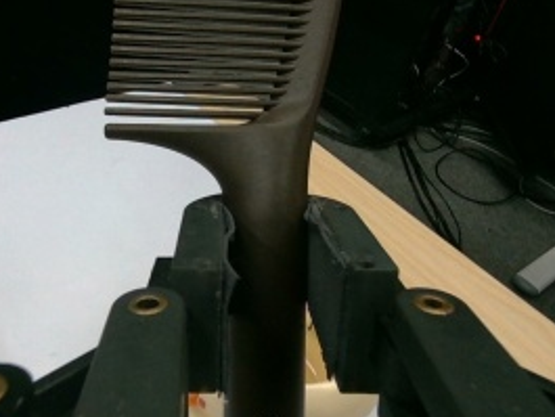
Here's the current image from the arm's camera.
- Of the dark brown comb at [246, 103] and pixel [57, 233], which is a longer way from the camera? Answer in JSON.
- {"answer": "pixel [57, 233]"}
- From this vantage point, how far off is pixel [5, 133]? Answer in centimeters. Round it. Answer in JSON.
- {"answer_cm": 39}
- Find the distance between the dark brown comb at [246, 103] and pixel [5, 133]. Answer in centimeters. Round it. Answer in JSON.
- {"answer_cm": 38}
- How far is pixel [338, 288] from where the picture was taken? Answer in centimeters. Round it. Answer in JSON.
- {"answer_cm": 8}
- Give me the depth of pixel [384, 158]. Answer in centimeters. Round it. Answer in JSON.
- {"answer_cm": 163}
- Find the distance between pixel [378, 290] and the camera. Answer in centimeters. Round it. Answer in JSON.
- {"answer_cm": 8}
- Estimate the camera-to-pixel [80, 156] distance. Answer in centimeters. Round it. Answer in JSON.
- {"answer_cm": 39}
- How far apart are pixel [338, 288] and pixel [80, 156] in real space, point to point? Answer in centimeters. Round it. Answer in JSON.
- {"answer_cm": 36}
